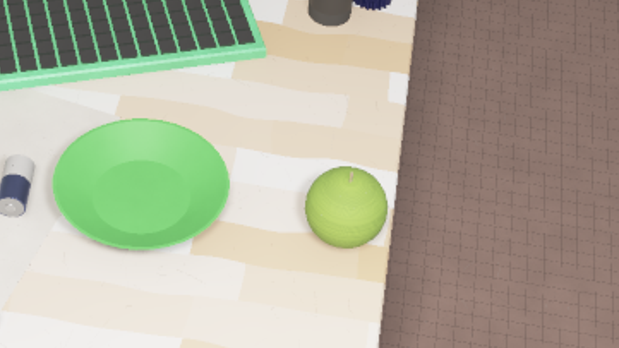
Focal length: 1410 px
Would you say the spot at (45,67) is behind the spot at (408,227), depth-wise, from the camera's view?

no

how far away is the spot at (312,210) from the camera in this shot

About 3.9 feet from the camera.

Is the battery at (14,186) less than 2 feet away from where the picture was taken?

no

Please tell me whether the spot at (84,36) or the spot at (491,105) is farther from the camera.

The spot at (491,105), I'd say.

